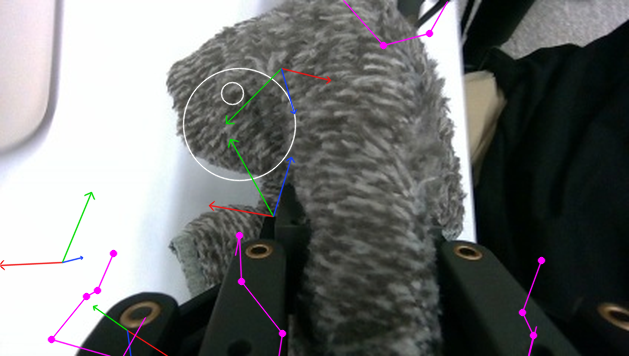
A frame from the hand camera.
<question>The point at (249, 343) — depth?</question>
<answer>Around 5.1 cm.</answer>
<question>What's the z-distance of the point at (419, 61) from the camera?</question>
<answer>Around 8.2 cm.</answer>
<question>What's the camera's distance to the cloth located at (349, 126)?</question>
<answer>Its depth is about 7.6 cm.</answer>
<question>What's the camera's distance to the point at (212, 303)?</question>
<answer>Looks like 7.3 cm.</answer>
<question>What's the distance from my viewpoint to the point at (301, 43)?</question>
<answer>8.6 cm or so.</answer>
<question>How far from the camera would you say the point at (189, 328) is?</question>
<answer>Depth: 6.9 cm.</answer>
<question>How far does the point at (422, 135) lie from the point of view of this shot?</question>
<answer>Roughly 7.8 cm.</answer>
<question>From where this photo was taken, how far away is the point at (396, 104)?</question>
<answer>The point at (396, 104) sits about 7.5 cm away.</answer>
